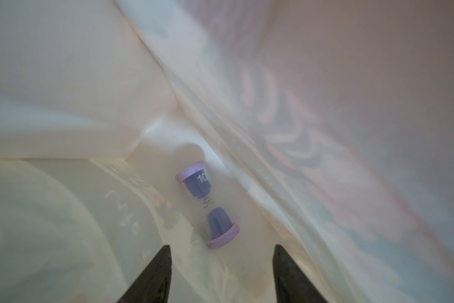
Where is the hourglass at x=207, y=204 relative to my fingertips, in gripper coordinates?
0.024 m to the left, then 0.086 m down, then 0.127 m forward
